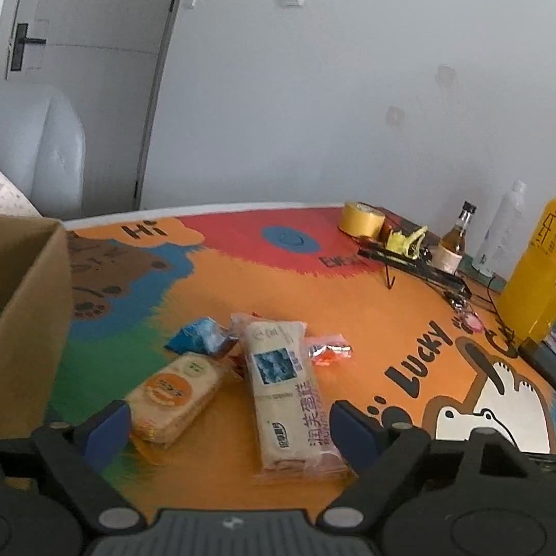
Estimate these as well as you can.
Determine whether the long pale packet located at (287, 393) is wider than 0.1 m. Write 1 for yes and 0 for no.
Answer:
0
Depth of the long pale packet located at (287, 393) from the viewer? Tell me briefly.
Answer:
Looks like 0.252 m.
